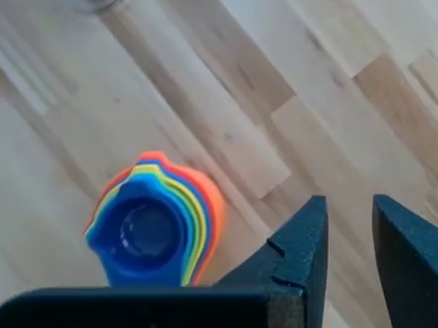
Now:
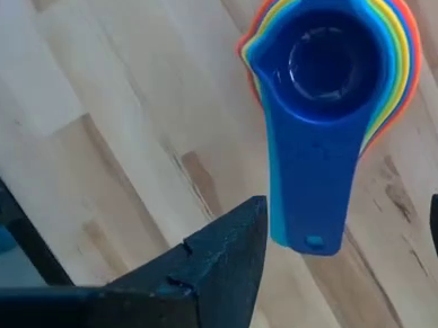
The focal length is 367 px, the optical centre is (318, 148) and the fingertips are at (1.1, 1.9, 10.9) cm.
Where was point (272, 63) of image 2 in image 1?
[106, 241]
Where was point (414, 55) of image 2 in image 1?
[209, 212]
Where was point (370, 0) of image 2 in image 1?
[167, 185]
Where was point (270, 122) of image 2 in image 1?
[110, 281]
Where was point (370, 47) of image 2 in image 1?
[171, 216]
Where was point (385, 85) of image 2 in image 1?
[186, 239]
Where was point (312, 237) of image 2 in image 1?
out of view
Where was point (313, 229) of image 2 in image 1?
out of view
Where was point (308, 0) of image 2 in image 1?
[121, 194]
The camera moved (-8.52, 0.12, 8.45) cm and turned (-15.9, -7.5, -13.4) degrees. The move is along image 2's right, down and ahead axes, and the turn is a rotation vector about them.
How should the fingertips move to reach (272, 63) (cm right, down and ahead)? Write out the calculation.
In image 1: (106, 241)
Lens distortion: small
Without the rotation = (106, 241) rotated by (15.9, 7.5, 13.4) degrees = (165, 93)
Shift in x = 165 - 272 = -107 px
Pixels from centre = 165 - 318 = -153 px
Depth = (focal length * move right - pixels from centre * move ahead) / shift = (367 * (-8.52) - (-153) * 8.45) / (-107) = (-3126.84 - (-1292.85)) / (-107) = -1833.99 / (-107) = 17.1 cm
Right of the camera = (x - centre x) * depth / focal length = (272 - 318) * 17.1 / 367 = -2.1 cm
Down from the camera = (y - centre y) * depth / focal length = (63 - 148) * 17.1 / 367 = -4.0 cm
From the fingertips = (right, down, depth) - fingertips = (-2.1, -4.0, 17.1) - (1.1, 1.9, 10.9) = (-3.2, -5.9, 6.2) cm
Between the fingers? no
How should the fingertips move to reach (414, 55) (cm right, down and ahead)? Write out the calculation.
In image 1: (209, 212)
Lens distortion: small
Without the rotation = (209, 212) rotated by (15.9, 7.5, 13.4) degrees = (260, 89)
Shift in x = 260 - 414 = -154 px
Pixels from centre = 260 - 318 = -58 px
Depth = (focal length * move right - pixels from centre * move ahead) / shift = (367 * (-8.52) - (-58) * 8.45) / (-154) = (-3126.84 - (-490.1)) / (-154) = -2636.74 / (-154) = 17.1 cm
Right of the camera = (x - centre x) * depth / focal length = (414 - 318) * 17.1 / 367 = 4.5 cm
Down from the camera = (y - centre y) * depth / focal length = (55 - 148) * 17.1 / 367 = -4.3 cm
From the fingertips = (right, down, depth) - fingertips = (4.5, -4.3, 17.1) - (1.1, 1.9, 10.9) = (3.4, -6.2, 6.2) cm
Between the fingers? no
